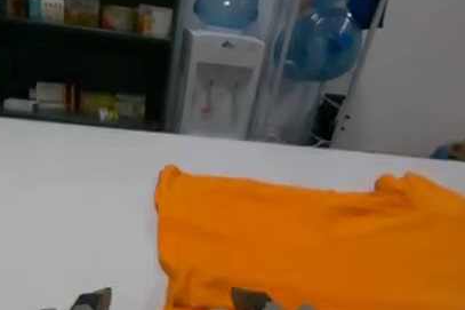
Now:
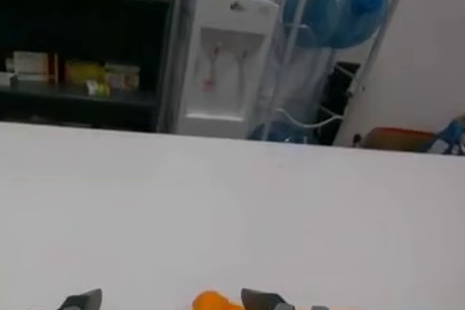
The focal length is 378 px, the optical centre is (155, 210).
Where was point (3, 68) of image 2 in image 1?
[27, 96]
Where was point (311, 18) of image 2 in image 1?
[295, 55]
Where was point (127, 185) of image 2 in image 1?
[107, 158]
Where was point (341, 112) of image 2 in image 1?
[328, 138]
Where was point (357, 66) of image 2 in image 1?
[342, 98]
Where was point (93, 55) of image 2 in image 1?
[105, 87]
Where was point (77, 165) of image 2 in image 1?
[74, 146]
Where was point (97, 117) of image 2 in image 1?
hidden
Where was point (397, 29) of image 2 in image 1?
[379, 65]
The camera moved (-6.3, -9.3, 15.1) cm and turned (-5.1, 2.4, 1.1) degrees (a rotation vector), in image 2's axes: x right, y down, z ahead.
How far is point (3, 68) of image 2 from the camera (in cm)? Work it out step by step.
Same point in image 1: (27, 96)
Lens distortion: small
With the camera's turn undone = (27, 96) rotated by (5.1, -2.4, -1.1) degrees = (2, 59)
Shift in y = 59 − 68 = -9 px, too small to triangulate
Depth by eye ≈ 162.4 cm
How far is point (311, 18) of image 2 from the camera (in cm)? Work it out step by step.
Same point in image 1: (295, 55)
Lens distortion: small
With the camera's turn undone = (295, 55) rotated by (5.1, -2.4, -1.1) degrees = (279, 14)
Shift in x = 279 − 311 = -32 px
Pixels from centre = 279 − 155 = 124 px
Depth = (focal length × move right − pixels from centre × move ahead) / shift = (378 × (-6.3) − 124 × 15.1) / (-32) = (-2381.4 − 1872.4) / (-32) = -4253.8 / (-32) = 132.9 cm
